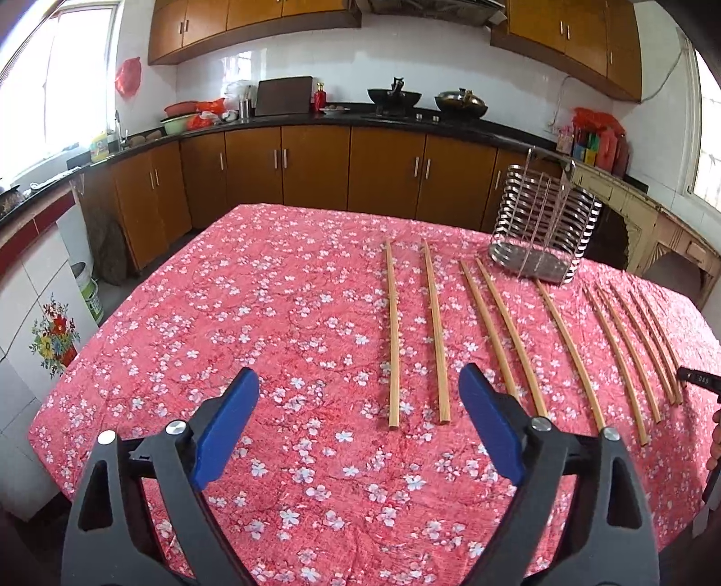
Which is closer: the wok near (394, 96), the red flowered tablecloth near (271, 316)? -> red flowered tablecloth
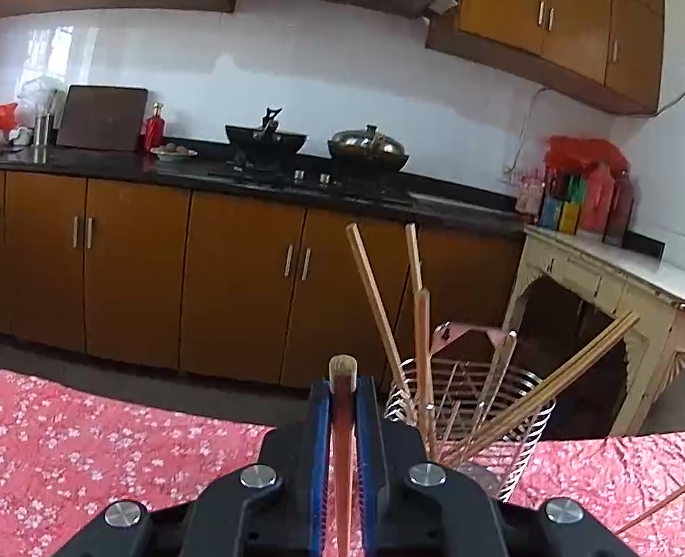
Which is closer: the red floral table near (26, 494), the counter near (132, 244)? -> red floral table
